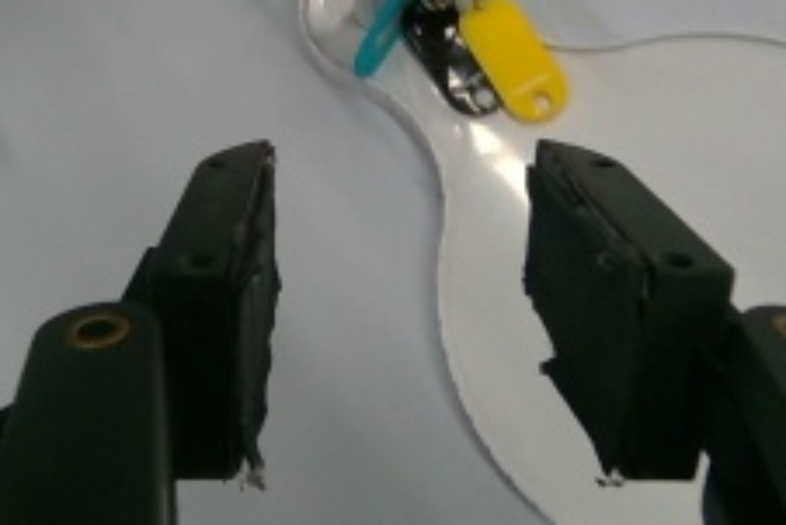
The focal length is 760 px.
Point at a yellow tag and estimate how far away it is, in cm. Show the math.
Position in the image: (502, 39)
Endpoints: (488, 75), (541, 42)
Apparent size = sqrt((541 - 488)**2 + (75 - 42)**2) = 62 px
Actual size ~ 2.1 cm
Distance from the camera = focal length * actual size / apparent size = 760 * 2.1 / 62 = 25.7 cm
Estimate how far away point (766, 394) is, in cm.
6.2
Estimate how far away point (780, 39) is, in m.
0.247
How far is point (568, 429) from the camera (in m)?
0.224
